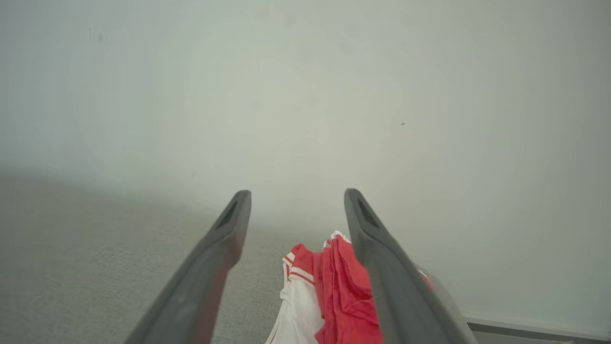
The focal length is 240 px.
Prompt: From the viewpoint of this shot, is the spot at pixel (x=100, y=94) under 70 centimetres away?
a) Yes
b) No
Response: a) Yes

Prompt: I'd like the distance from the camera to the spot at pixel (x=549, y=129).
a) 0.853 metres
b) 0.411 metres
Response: b) 0.411 metres

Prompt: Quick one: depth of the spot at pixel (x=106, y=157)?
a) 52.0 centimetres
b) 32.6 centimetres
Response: a) 52.0 centimetres

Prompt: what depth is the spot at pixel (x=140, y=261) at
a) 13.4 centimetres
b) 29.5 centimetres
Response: b) 29.5 centimetres

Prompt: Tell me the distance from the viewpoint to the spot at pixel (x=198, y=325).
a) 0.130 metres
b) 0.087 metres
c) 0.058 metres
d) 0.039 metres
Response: c) 0.058 metres

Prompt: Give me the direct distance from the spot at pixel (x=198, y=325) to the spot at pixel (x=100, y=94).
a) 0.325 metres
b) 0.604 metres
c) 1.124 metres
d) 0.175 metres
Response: b) 0.604 metres

